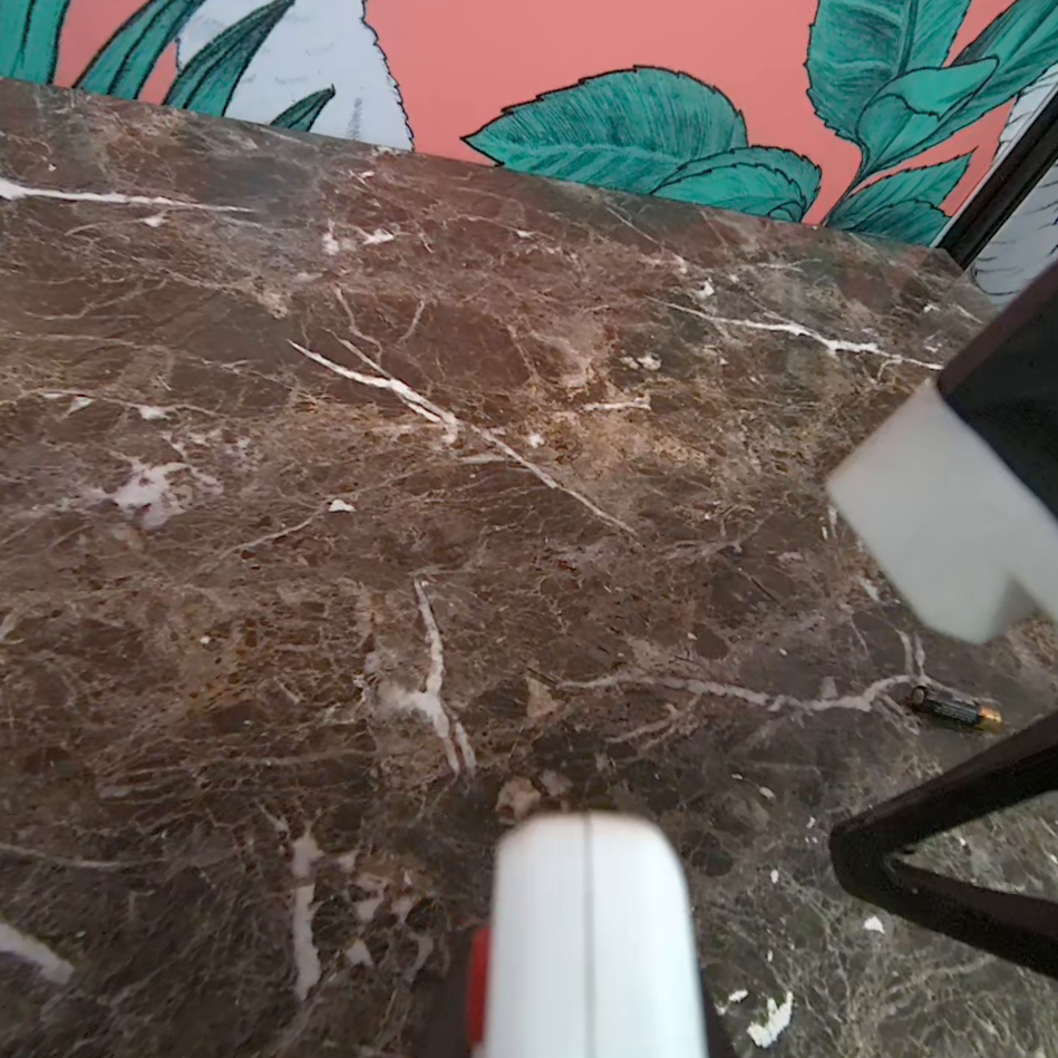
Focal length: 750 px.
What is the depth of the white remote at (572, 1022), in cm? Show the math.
Real span ≈ 2.0 cm
Endpoints: (483, 1022), (704, 1022)
Span in the image = 704 - 483 = 221 px
Distance from the camera = focal length × real span / span in the image = 750 × 2.0 / 221 = 6.8 cm
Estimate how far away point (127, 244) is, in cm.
32.4
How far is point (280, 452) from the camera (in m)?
0.291
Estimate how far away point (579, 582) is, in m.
0.310
